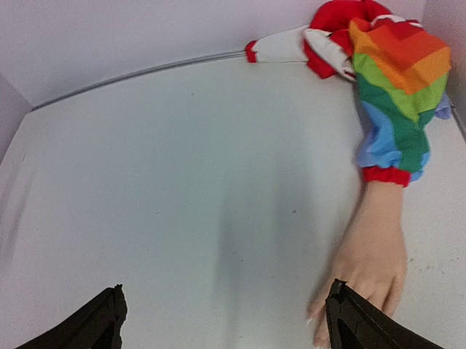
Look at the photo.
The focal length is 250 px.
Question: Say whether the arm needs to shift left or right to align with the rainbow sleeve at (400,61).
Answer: Easy: right.

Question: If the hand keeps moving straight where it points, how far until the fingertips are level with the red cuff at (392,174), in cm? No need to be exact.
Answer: Approx. 15 centimeters.

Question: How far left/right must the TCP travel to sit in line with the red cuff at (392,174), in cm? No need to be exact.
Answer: 18 centimeters right, approximately.

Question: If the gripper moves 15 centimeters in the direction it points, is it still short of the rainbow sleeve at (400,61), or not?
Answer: Yes.

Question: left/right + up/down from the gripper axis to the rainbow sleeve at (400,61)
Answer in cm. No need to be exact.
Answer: The gripper should go 25 centimeters right and 11 centimeters up.

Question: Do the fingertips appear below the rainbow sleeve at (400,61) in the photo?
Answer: Yes.

